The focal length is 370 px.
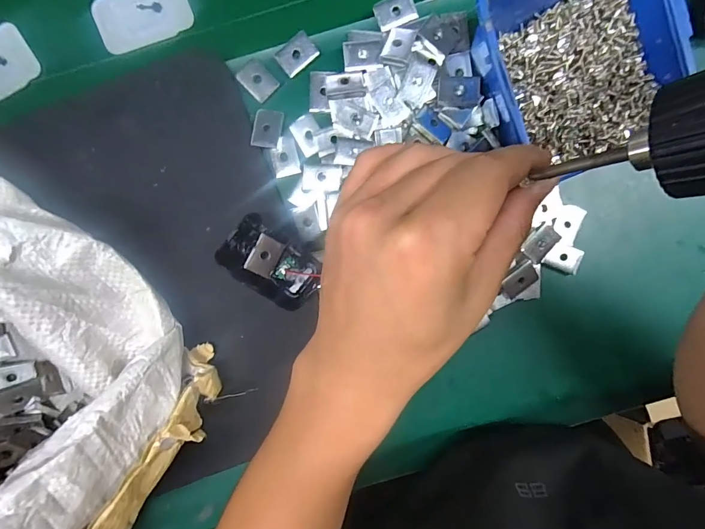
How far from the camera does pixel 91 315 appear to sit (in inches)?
9.55

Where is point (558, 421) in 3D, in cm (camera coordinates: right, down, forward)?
(16.2, 12.3, 29.5)

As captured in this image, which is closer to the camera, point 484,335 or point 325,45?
point 325,45

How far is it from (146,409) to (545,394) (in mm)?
294

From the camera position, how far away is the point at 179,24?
281 mm

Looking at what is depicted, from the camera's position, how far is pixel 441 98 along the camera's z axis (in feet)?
0.87

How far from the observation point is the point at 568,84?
25.2 centimetres

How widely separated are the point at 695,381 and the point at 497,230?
0.17 metres

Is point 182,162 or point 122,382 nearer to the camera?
point 122,382

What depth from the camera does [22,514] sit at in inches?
7.43

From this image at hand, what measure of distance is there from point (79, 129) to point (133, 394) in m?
0.19

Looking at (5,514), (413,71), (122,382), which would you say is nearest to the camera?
(5,514)

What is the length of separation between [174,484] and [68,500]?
9.2cm

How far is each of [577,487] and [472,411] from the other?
0.09 metres

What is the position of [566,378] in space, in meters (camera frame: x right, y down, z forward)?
(0.172, 0.092, 0.302)

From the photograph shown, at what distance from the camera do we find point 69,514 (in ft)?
0.67

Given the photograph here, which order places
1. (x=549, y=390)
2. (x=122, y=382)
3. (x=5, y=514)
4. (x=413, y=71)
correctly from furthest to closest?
1. (x=549, y=390)
2. (x=413, y=71)
3. (x=122, y=382)
4. (x=5, y=514)

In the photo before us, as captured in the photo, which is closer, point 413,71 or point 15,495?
point 15,495

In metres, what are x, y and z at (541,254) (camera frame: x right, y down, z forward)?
(0.142, -0.007, 0.282)

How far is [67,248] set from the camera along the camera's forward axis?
0.23 metres

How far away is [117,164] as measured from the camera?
0.906 feet

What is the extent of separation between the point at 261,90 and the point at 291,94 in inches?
0.86

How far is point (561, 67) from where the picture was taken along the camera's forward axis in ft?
0.83
